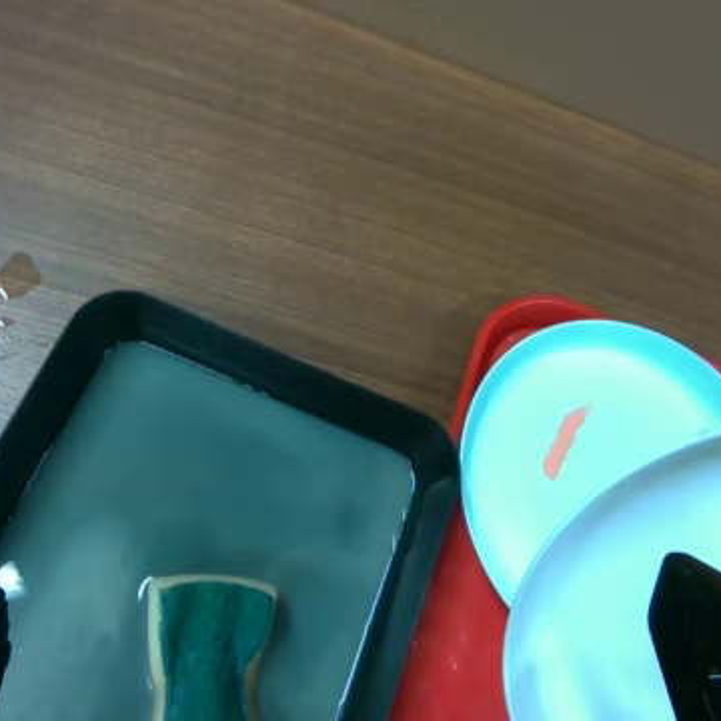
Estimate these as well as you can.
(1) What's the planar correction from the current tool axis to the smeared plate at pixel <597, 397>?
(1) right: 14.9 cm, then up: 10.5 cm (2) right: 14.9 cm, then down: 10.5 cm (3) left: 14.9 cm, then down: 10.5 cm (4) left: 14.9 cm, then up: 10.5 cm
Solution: 2
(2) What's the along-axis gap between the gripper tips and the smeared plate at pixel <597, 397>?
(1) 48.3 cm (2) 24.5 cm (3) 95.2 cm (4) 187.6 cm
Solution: 2
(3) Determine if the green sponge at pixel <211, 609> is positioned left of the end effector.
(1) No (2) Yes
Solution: 2
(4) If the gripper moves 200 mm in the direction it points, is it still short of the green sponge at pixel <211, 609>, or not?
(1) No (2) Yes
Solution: 1
